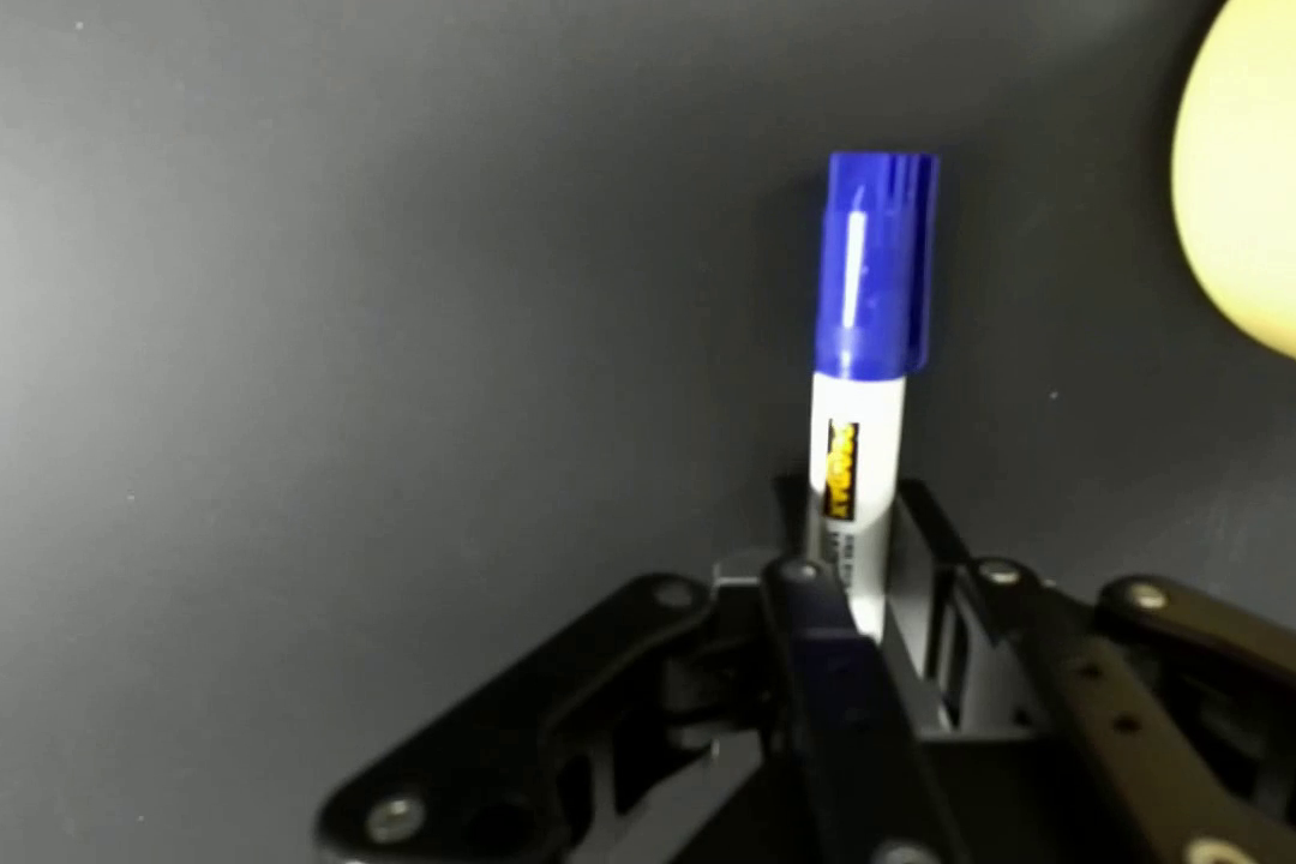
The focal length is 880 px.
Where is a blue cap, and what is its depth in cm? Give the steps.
Position in the image: (880, 208)
Opposite edges: (869, 379), (882, 153)
Apparent size = √((882 - 869)² + (379 - 153)²) = 226 px
Real size ≈ 3.7 cm
Depth = focal length · real size / apparent size = 880 · 3.7 / 226 = 14.4 cm
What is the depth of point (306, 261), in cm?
15.4
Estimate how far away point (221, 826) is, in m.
0.193
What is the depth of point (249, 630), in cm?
17.7
